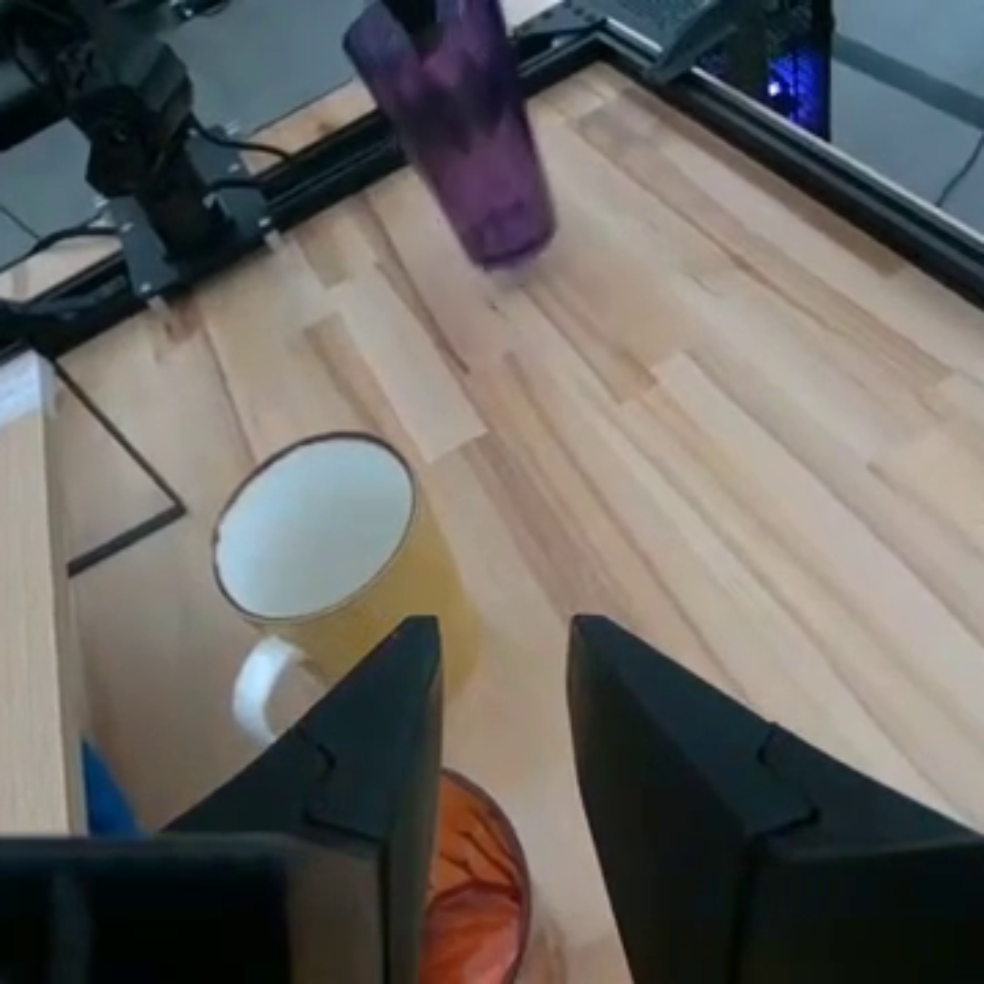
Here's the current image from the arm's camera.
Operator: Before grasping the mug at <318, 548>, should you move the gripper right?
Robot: Nope.
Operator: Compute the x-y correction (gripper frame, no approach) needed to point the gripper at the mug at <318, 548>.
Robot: 6.1 cm to the left, 9.5 cm down.
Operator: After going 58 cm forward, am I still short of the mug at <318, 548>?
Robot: Nope.
